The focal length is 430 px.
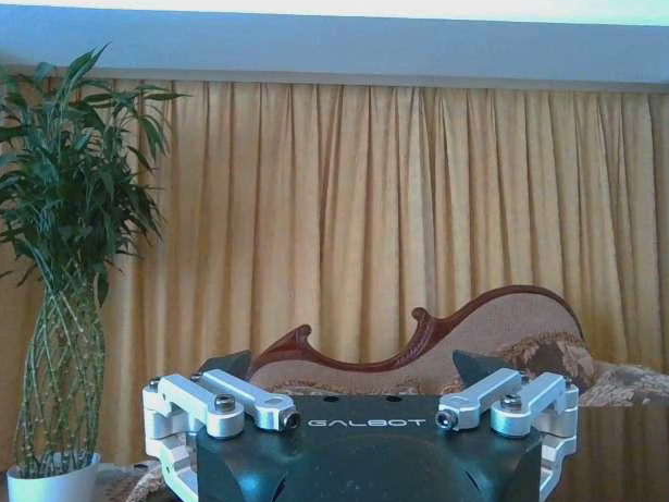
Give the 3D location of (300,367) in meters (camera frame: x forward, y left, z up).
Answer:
(1.949, 0.154, -0.532)

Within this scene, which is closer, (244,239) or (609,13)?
(609,13)

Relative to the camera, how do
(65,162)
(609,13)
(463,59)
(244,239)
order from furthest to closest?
(244,239)
(463,59)
(609,13)
(65,162)

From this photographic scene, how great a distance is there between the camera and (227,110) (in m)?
2.651

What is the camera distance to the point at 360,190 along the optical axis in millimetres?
2642

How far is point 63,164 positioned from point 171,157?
0.862 meters

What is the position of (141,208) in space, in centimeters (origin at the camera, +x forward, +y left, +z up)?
(204.0, 92.0, 20.3)

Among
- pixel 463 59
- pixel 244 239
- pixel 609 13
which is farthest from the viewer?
pixel 244 239

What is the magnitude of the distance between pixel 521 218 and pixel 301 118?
1.527m

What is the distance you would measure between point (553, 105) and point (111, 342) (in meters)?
3.122

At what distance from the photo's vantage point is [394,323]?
8.399 ft

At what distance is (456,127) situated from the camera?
9.006ft

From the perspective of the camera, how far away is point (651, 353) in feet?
8.854

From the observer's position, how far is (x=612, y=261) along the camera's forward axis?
2686 mm

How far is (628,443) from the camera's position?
65.5 centimetres

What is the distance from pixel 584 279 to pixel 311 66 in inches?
84.48

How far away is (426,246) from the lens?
8.583 ft

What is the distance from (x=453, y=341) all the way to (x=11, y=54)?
271.0 cm

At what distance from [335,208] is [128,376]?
5.100 feet

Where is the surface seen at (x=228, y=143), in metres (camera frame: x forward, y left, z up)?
(2.632, 0.646, 0.659)

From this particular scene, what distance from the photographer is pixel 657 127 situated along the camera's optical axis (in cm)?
285.2

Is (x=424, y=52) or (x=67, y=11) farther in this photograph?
(x=424, y=52)
